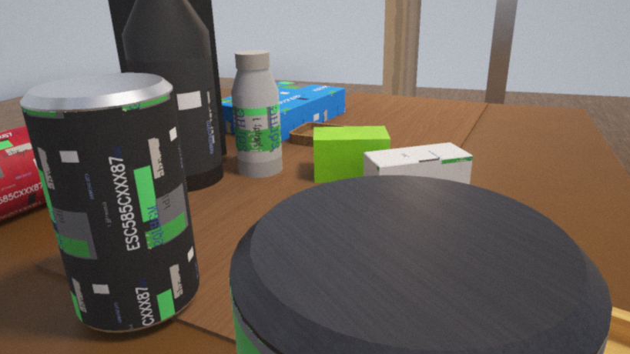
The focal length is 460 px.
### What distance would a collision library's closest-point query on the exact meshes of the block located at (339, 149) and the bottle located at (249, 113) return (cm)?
3.1

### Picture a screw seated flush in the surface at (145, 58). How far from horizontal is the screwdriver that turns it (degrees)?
1

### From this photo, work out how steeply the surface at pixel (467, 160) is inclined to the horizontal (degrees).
88

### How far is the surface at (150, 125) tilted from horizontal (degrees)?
90

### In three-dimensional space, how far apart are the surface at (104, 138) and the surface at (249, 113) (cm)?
21.0

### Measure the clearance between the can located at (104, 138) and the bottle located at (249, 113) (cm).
14.5

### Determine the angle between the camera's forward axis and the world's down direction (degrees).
67

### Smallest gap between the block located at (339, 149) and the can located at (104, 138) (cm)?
15.4

